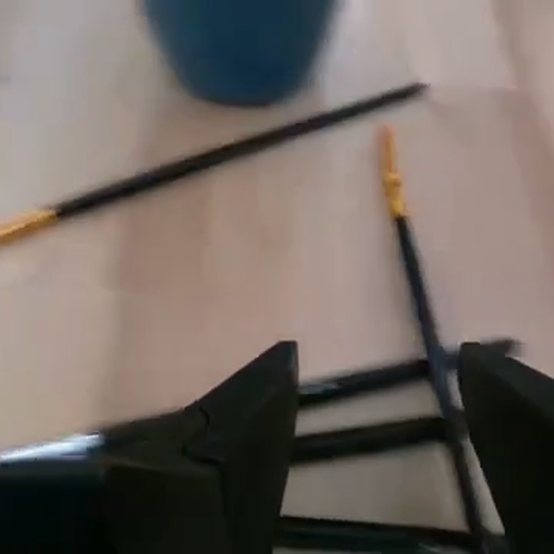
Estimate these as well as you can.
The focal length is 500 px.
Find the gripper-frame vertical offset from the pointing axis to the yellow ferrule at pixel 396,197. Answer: It's 2.7 cm up.
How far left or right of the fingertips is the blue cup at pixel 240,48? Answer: It's 4.0 cm to the left.
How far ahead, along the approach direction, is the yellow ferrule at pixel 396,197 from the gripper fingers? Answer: 5.9 cm in the pointing direction.
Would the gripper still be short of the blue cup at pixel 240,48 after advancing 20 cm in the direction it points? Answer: No
